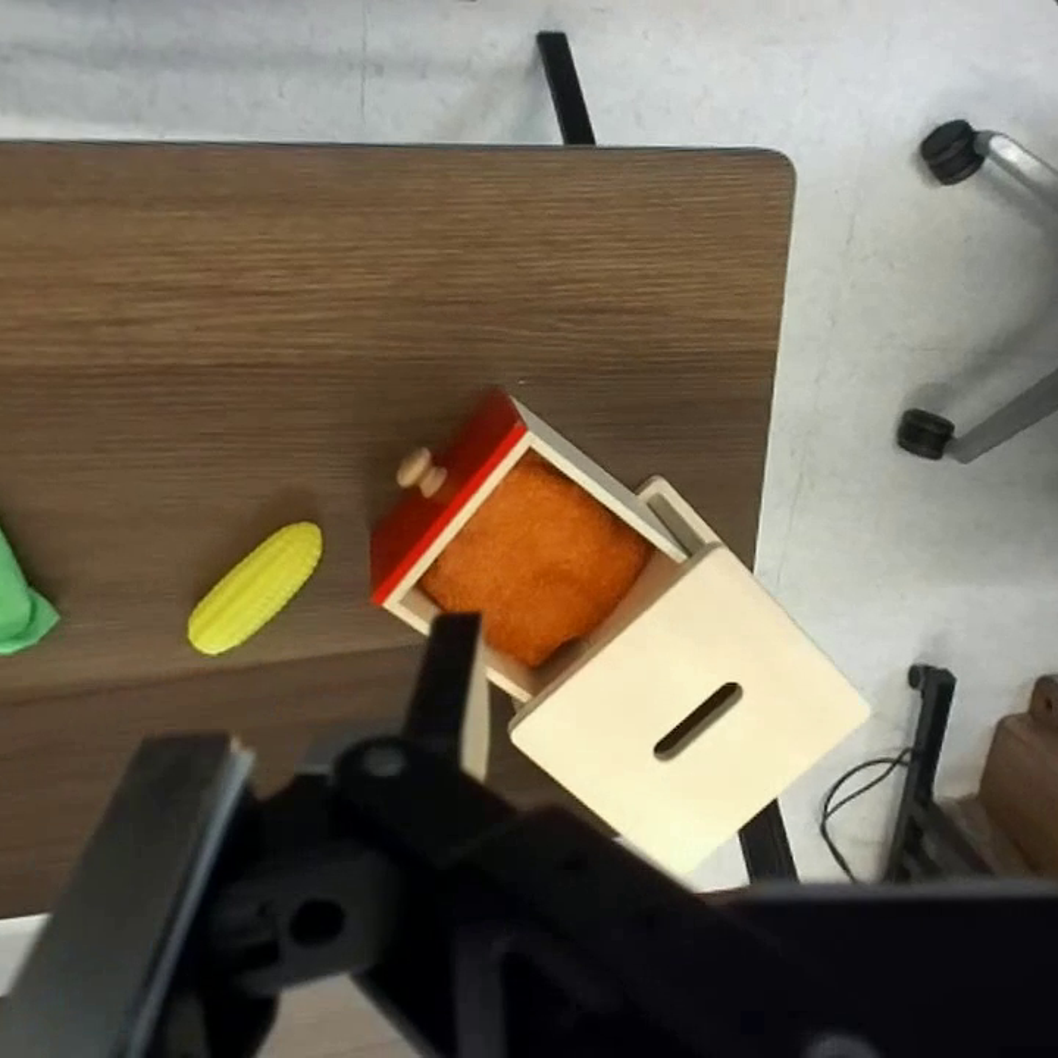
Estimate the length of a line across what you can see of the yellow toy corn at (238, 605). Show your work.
Real size ≈ 9.5 cm
Edges: (193, 646), (320, 532)
Size in pixels = sqrt((320 - 193)^2 + (646 - 532)^2) = 171 px
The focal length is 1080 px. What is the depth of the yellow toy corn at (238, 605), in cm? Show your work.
Distance from the camera = focal length * real size / size in pixels = 1080 * 9.5 / 171 = 60.0 cm
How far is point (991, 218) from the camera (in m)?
1.480
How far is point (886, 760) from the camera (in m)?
1.849
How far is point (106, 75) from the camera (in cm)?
120.8
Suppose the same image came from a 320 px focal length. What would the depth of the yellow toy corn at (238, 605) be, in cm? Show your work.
Distance from the camera = focal length * real size / size in pixels = 320 * 9.5 / 171 = 17.8 cm
